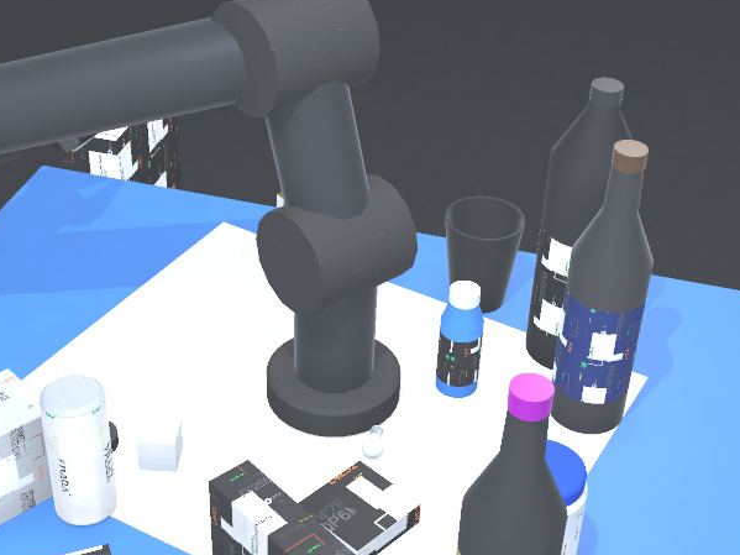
Any idea how far the cube located at (159, 444) is from the box located at (363, 509)? Answer in a sentence.
Answer: The Euclidean distance from the cube located at (159, 444) to the box located at (363, 509) measures 0.20 meters.
How far back from the lens is the cube located at (159, 444)? Answer in a sentence.
Answer: The distance from the camera to the cube located at (159, 444) is 1.18 meters.
What's the distance between the cup located at (483, 254) and the bulb located at (373, 443)? Answer in a sentence.
Answer: distance from the cup located at (483, 254) to the bulb located at (373, 443) is roughly 0.26 meters
the camera and the cup located at (483, 254) less than 0.84 meters apart?
Answer: Nope
Depth to the box located at (363, 509), please. Answer in a sentence.
Answer: In camera coordinates, the box located at (363, 509) has a depth of 1.14 meters.
Distance from camera to the bulb located at (373, 443): does it exceed 0.8 meters?
Answer: Yep
